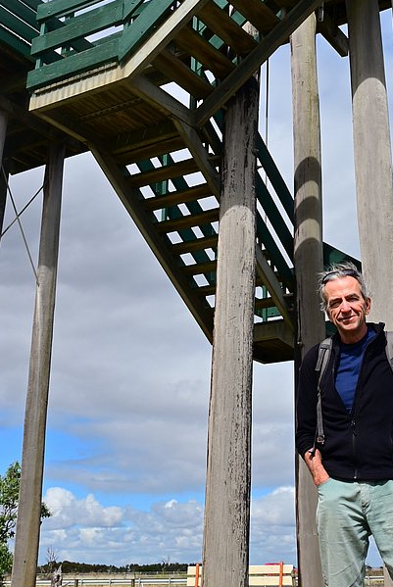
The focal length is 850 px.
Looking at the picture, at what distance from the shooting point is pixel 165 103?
9.33m

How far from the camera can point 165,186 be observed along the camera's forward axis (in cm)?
1106

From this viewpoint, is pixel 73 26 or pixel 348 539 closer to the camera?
pixel 348 539

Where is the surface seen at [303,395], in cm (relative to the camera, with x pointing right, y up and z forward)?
(53, -49, 428)

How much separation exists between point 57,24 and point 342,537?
8.09m

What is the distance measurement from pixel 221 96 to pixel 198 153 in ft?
2.51

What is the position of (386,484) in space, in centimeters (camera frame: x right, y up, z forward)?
(86, -85, 392)

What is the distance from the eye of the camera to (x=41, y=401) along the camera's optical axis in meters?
11.9

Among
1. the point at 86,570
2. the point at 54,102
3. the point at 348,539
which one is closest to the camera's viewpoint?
the point at 348,539

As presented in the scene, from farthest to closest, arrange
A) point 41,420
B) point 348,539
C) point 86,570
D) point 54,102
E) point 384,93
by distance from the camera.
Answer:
1. point 86,570
2. point 41,420
3. point 54,102
4. point 384,93
5. point 348,539

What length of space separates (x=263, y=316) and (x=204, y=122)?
367 cm

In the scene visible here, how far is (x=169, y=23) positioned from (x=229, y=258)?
2.48 meters

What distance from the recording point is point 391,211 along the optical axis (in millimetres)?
7802

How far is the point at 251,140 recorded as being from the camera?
9092 mm

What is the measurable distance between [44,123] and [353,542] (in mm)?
9953

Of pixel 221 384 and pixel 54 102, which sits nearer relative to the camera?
pixel 221 384

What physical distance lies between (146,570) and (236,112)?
128ft

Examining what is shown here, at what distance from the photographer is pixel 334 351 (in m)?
4.23

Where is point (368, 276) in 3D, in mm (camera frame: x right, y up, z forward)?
(1553, 151, 7638)

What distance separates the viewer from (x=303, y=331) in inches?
382

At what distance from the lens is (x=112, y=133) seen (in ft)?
35.2

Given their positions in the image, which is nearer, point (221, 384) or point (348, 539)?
point (348, 539)

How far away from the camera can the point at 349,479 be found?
158 inches
